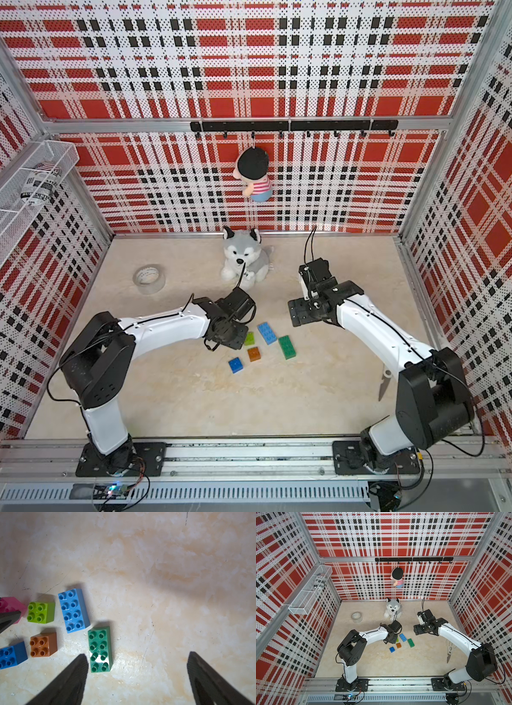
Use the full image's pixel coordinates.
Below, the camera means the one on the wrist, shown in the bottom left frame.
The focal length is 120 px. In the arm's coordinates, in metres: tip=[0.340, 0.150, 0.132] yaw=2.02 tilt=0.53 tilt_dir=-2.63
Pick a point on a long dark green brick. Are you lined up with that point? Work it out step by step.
Long dark green brick: at (100, 649)
Going straight down, the gripper lands at: (138, 629)
Gap right in the image ≈ -0.060 m
Gap up in the image ≈ -0.026 m
Image right, in the arm's axes = (cos(yaw), sin(yaw)) = (cos(2.02), sin(2.02)) = (-0.434, 0.901)
Image up, in the arm's axes = (-sin(yaw), cos(yaw)) = (-0.901, -0.434)
Move = gap right × image right + gap up × image up = -0.060 × (-0.434, 0.901) + (-0.026) × (-0.901, -0.434) = (0.049, -0.043) m
Target = tip + move = (0.340, 0.150) + (0.049, -0.043) = (0.389, 0.107) m
Distance to move = √(0.049² + (-0.043)²) = 0.065 m
Lined up (within 0.02 m)? 0.065 ≥ 0.02, so no
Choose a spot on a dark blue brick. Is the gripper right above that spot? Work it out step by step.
Dark blue brick: at (11, 654)
Going straight down, the gripper lands at: (138, 629)
Gap right in the image ≈ -0.216 m
Gap up in the image ≈ -0.041 m
Image right, in the arm's axes = (cos(yaw), sin(yaw)) = (cos(2.02), sin(2.02)) = (-0.434, 0.901)
Image up, in the arm's axes = (-sin(yaw), cos(yaw)) = (-0.901, -0.434)
Move = gap right × image right + gap up × image up = -0.216 × (-0.434, 0.901) + (-0.041) × (-0.901, -0.434) = (0.131, -0.177) m
Target = tip + move = (0.340, 0.150) + (0.131, -0.177) = (0.471, -0.027) m
Distance to move = √(0.131² + (-0.177)²) = 0.220 m
Lined up (within 0.02 m)? 0.220 ≥ 0.02, so no
